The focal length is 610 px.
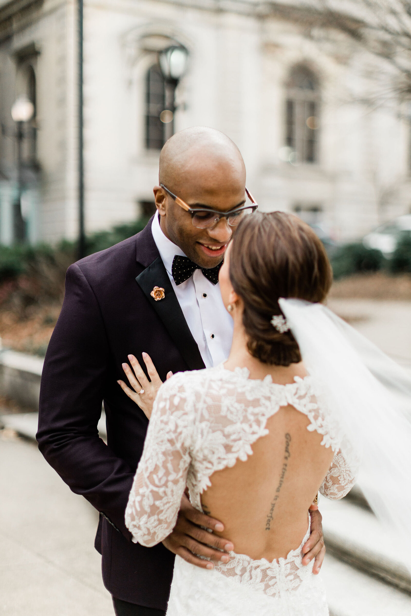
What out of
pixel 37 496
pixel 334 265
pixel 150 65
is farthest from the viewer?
pixel 150 65

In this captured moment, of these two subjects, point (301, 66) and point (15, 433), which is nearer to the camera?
point (15, 433)

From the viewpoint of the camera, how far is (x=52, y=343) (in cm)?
171

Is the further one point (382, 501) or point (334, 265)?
point (334, 265)

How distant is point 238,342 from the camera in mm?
1435

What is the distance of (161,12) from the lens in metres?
21.0

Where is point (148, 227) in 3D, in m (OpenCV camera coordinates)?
(-0.18, -0.26, 1.96)

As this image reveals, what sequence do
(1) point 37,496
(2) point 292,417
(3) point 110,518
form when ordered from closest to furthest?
(2) point 292,417
(3) point 110,518
(1) point 37,496

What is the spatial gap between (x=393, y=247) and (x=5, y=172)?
535 inches

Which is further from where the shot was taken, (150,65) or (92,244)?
(150,65)

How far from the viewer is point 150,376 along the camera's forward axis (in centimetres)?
171

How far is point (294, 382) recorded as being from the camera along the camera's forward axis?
1434 mm

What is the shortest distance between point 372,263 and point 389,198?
40.5 ft

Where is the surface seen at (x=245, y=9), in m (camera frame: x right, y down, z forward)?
(1.48, -10.94, 22.30)

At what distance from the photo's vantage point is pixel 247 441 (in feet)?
4.48

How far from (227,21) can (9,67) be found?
8035mm

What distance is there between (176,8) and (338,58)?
14.1m

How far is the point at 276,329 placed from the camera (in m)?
1.36

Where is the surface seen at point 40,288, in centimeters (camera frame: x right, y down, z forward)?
(-312, -36, 1155)

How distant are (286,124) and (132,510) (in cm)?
2487

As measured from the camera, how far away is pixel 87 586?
3.71 m

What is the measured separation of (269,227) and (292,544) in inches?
31.4

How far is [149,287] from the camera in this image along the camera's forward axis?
181 centimetres
